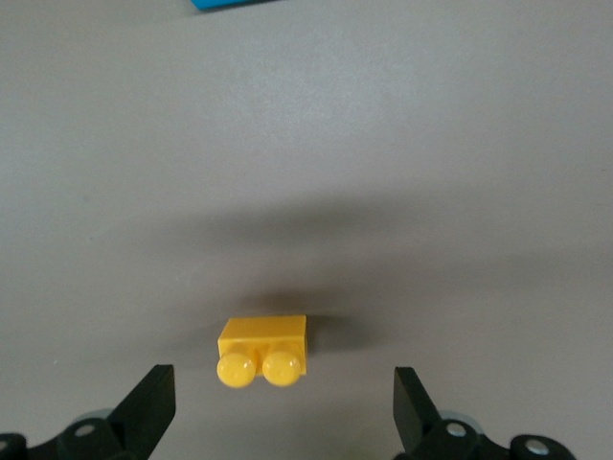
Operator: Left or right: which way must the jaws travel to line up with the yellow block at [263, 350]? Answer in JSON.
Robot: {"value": "left"}
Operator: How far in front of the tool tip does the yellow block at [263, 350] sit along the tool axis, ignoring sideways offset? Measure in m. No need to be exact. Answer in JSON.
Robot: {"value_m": 0.09}
